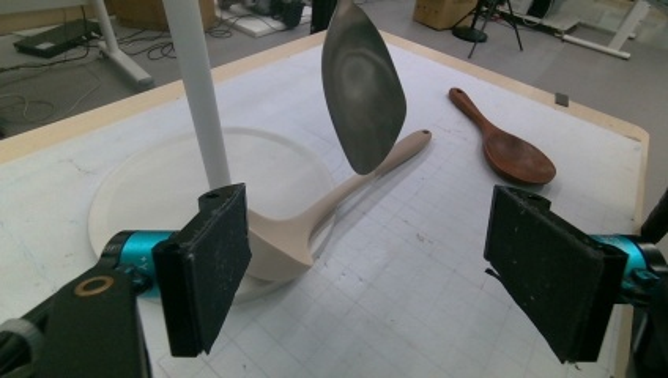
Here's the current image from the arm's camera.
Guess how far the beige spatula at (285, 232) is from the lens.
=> Maybe 27.8 centimeters.
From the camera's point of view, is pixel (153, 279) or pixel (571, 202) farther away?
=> Pixel (571, 202) lies farther out.
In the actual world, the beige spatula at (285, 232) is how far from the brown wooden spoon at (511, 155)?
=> About 28.5 centimeters.
